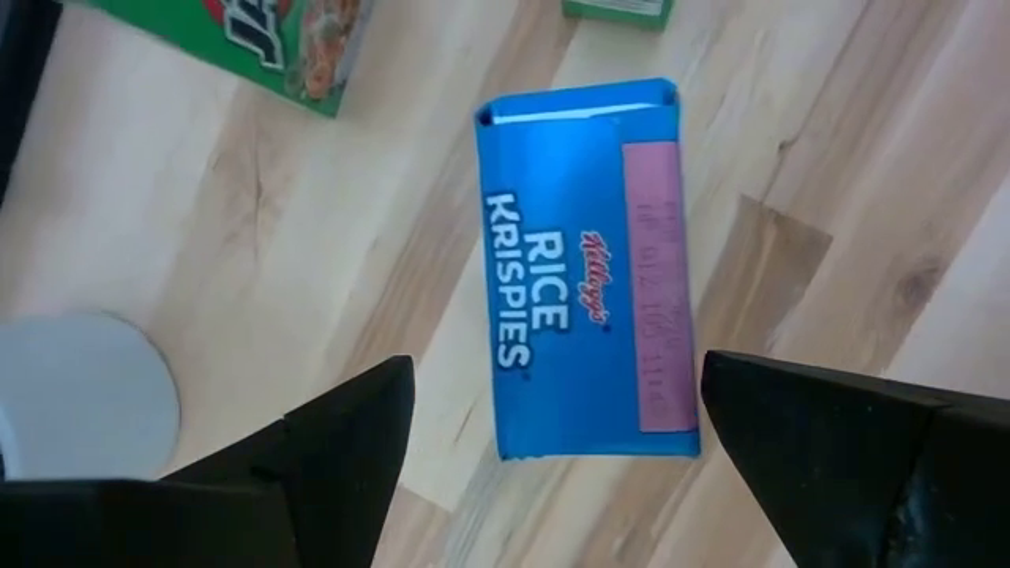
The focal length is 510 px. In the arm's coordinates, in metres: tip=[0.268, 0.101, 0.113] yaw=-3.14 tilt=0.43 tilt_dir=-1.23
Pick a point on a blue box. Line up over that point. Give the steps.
Blue box: at (587, 272)
Where the gripper would land: (556, 377)
Error right in the picture ~ 0.006 m
Error up in the picture ~ 0.021 m
Picture right, in the arm's axes = (cos(yaw), sin(yaw)) = (cos(-3.14), sin(-3.14)) = (-1.000, -0.002)
Picture up, in the arm's axes = (-sin(yaw), cos(yaw)) = (0.002, -1.000)
Move = error right * picture right + error up * picture up = 0.006 * (-1.000, -0.002) + 0.021 * (0.002, -1.000) = (-0.006, -0.021) m
Goal = tip + move = (0.268, 0.101) + (-0.006, -0.021) = (0.262, 0.080) m
Length of the move = sqrt((-0.006)**2 + (-0.021)**2) = 0.022 m
Lined up before the move (within 0.02 m)? 0.022 >= 0.02, so no
